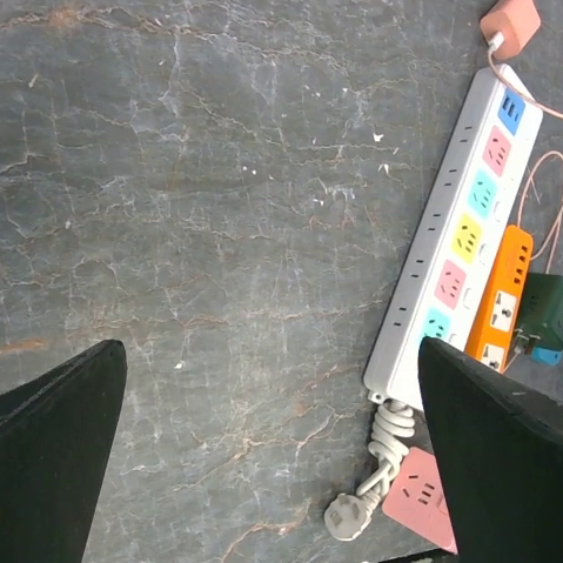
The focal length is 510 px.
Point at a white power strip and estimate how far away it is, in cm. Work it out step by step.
Pixel: (438, 290)
Endpoints: (399, 400), (513, 93)
Apparent size = sqrt((513 - 399)**2 + (400 - 93)**2) = 327 px
True size ~ 28.2 cm
Distance from the camera = focal length * true size / apparent size = 510 * 28.2 / 327 = 44.0 cm
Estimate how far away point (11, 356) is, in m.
0.258
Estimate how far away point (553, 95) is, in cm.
53.7
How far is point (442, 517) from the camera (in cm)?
38.5
